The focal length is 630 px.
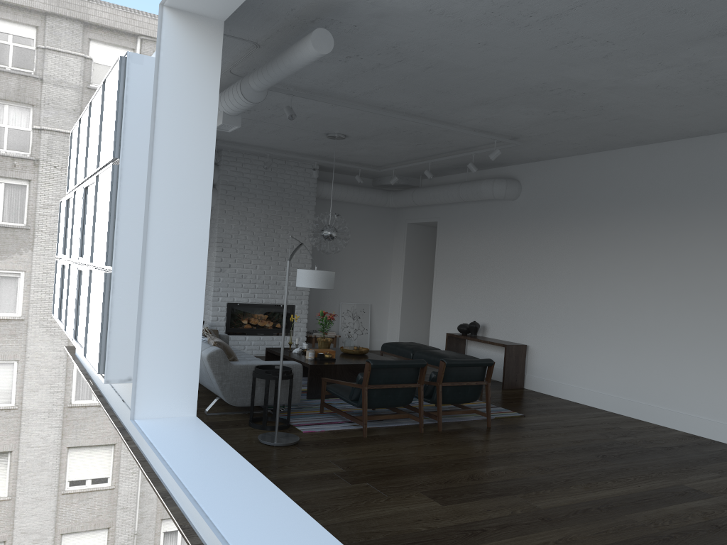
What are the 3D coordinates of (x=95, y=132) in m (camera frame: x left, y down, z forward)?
(5.95, -3.11, 13.98)

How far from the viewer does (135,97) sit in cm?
449

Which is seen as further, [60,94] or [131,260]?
[60,94]

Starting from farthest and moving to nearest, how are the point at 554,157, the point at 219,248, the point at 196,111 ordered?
the point at 219,248 → the point at 554,157 → the point at 196,111

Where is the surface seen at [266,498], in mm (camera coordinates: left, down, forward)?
(375, 874, 2434)

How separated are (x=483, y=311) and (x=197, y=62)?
23.1 ft

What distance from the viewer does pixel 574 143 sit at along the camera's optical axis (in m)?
7.67

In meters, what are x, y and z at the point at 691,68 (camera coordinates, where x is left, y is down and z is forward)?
(-2.51, -1.57, 4.83)

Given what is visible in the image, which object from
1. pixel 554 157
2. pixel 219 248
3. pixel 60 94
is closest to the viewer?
pixel 554 157

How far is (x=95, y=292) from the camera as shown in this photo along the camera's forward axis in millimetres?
13343

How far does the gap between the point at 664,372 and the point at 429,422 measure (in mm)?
2827

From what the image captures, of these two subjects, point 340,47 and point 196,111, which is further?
point 340,47

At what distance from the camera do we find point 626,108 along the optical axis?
19.8ft

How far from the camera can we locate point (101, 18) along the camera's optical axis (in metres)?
14.7

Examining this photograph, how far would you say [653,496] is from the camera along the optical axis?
4.61 meters

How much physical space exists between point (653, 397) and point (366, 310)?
5699 millimetres

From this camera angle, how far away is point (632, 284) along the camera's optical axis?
7.51 metres

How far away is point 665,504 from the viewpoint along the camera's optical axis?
14.6 feet

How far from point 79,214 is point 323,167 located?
706 cm

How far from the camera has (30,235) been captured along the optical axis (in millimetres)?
14135

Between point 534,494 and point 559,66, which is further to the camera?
point 559,66

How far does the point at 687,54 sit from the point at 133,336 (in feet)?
14.7

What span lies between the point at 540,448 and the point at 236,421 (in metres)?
2.81
